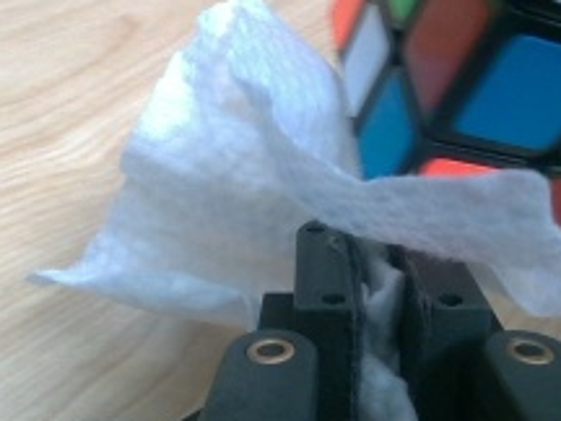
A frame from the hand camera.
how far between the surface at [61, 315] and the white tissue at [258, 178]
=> 6.6 cm
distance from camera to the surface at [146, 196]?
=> 11.1 cm
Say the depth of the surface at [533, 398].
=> 5.9 cm
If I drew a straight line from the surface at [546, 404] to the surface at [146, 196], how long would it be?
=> 7.9 cm
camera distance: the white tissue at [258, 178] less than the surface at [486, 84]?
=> no
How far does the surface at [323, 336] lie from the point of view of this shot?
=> 7.6 cm
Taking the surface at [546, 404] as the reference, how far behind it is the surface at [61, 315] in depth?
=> 7.8 cm
